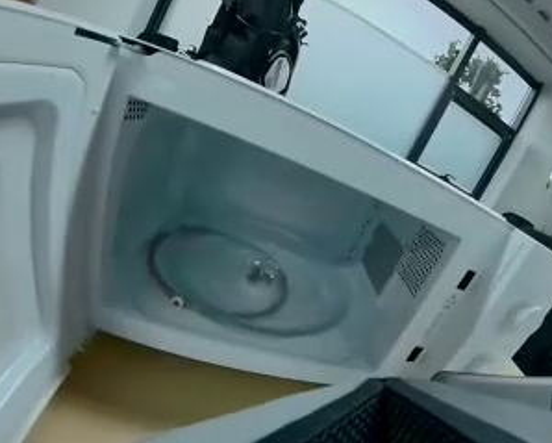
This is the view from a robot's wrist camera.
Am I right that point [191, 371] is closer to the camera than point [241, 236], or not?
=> yes
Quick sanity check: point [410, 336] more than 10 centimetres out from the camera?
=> yes
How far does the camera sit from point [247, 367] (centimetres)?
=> ~25.6 centimetres
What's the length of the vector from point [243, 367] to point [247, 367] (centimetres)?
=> ~0.4 centimetres
